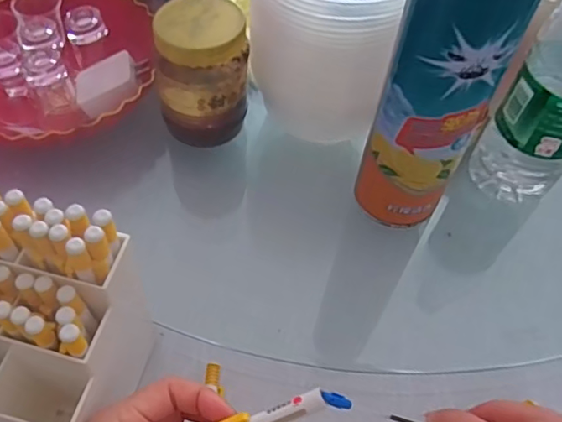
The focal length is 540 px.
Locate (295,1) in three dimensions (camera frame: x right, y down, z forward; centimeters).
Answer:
(0.8, -14.1, 37.4)

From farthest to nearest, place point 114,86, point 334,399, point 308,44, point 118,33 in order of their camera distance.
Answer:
1. point 118,33
2. point 114,86
3. point 308,44
4. point 334,399

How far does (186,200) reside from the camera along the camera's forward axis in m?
0.54

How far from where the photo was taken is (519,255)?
1.626ft

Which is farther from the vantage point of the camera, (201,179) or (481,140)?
(201,179)

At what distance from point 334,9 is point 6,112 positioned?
1.004ft

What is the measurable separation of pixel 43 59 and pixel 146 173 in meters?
0.14

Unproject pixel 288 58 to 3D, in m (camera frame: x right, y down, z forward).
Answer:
(0.003, -0.113, 0.411)

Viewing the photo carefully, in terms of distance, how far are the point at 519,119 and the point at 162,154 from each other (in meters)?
0.30

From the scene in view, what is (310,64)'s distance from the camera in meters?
0.41

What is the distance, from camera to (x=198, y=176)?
53.5 cm

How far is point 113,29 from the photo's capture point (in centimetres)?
49.5

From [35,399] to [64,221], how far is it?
11.2 centimetres

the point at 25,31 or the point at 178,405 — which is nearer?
the point at 178,405

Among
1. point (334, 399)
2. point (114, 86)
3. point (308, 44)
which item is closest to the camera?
point (334, 399)

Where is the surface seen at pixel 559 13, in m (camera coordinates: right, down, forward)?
(0.165, -0.118, 0.356)

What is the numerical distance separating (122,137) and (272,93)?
146 millimetres

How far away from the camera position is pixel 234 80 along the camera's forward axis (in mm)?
420

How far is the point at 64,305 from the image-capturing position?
0.26 metres

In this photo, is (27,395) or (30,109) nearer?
(27,395)

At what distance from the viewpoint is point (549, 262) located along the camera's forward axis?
1.575ft

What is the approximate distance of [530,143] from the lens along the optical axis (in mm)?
400

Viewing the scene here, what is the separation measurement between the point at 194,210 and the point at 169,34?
0.20 metres
